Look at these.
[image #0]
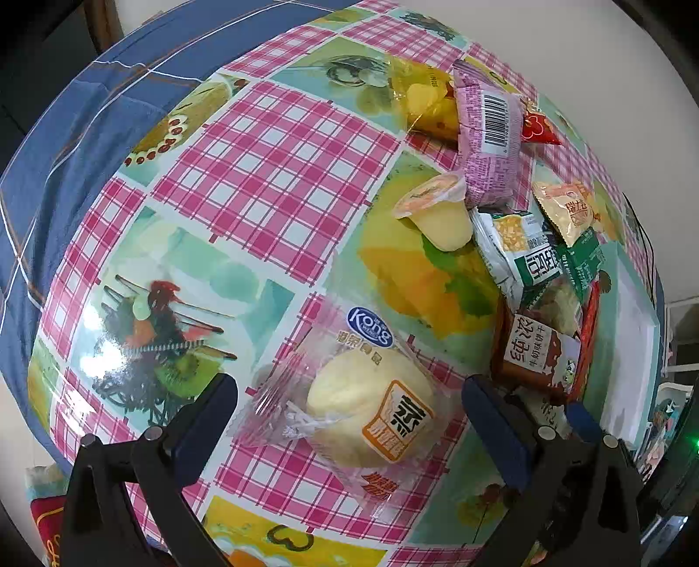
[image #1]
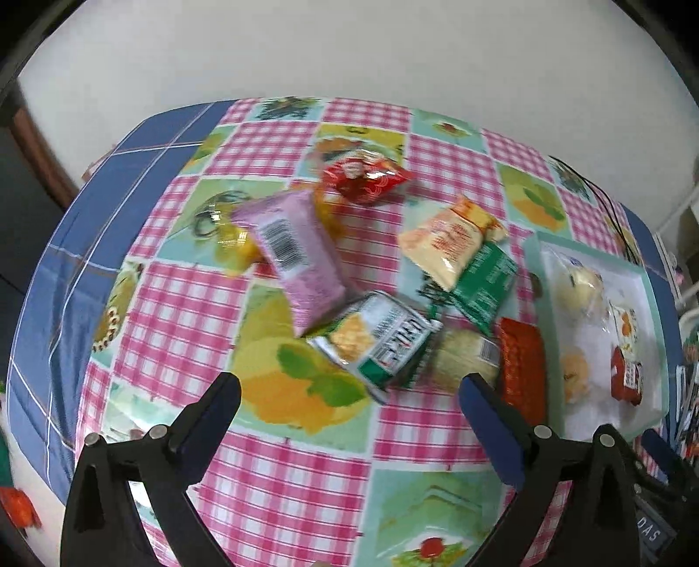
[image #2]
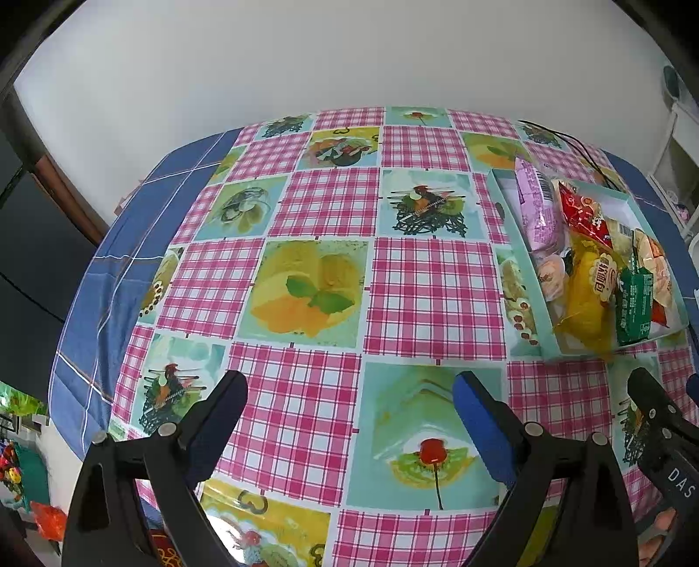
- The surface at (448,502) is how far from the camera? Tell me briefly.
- Looks like 14.3 centimetres.
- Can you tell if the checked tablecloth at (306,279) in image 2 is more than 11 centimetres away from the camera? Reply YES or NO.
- YES
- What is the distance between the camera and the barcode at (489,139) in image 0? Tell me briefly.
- Its depth is about 12.1 centimetres.
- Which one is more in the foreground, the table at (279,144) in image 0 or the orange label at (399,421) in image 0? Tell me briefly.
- The orange label is nearer the lens.
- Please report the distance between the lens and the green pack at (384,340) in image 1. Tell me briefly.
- 17.9 centimetres, roughly.
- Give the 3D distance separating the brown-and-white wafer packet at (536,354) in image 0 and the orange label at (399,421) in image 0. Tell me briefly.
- ~10.9 centimetres
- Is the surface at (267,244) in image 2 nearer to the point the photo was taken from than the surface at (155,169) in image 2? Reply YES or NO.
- YES
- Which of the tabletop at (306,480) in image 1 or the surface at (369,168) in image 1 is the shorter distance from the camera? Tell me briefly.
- It looks like the tabletop at (306,480) in image 1 is nearer.
